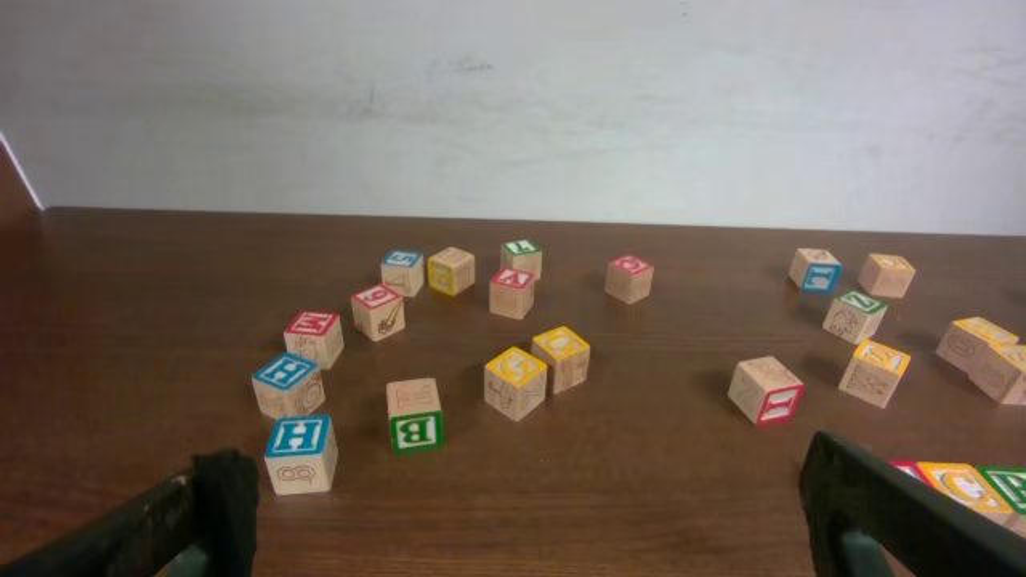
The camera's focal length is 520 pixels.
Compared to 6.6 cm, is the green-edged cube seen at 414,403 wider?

No

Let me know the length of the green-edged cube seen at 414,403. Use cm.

Around 4.2 cm

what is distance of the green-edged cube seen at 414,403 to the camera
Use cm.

Around 30.6 cm

